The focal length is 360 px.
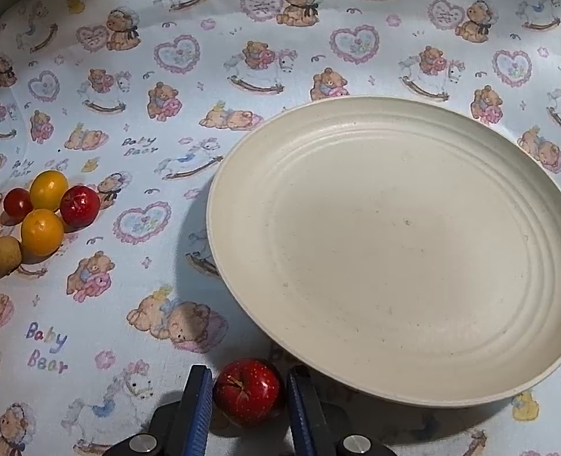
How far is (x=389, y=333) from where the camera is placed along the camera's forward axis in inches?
5.32

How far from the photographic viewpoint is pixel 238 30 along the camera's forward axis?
230 millimetres

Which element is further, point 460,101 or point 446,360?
point 460,101

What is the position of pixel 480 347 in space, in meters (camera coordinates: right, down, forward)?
(0.085, 0.046, 0.126)

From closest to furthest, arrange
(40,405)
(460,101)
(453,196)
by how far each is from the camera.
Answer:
(40,405) < (453,196) < (460,101)

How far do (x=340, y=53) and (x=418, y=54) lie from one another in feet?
0.20

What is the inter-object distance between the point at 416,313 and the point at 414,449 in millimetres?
57

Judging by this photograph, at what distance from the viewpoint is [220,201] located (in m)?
0.16

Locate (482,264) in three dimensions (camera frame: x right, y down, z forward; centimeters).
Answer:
(9.9, 1.4, 15.4)

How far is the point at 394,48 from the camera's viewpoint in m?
0.23

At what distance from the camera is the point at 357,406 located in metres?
0.12

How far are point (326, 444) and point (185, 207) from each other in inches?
6.21

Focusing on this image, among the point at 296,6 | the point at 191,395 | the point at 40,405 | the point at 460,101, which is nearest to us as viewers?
the point at 191,395

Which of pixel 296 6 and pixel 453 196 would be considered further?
pixel 296 6

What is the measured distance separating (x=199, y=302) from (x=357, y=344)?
0.238 feet

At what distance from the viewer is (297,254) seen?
16.4cm

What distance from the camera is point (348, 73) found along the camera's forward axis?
0.25 meters

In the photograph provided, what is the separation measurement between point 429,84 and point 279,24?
0.397 ft

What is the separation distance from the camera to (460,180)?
195 millimetres

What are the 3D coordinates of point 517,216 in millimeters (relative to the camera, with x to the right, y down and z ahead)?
(137, -12, 174)

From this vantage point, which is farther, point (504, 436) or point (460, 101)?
point (460, 101)

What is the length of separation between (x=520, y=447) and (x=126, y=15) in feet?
1.12

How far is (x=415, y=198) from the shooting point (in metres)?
0.19
